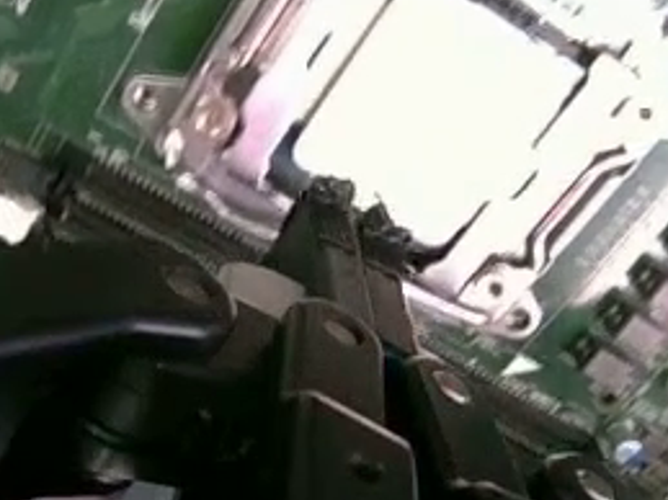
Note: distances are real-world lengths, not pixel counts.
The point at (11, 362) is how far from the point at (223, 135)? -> 11.6 cm
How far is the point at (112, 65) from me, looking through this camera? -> 19.9 cm.
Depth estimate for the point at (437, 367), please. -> 12.9 cm or so.
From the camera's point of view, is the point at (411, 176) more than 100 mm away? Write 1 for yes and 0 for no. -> 1
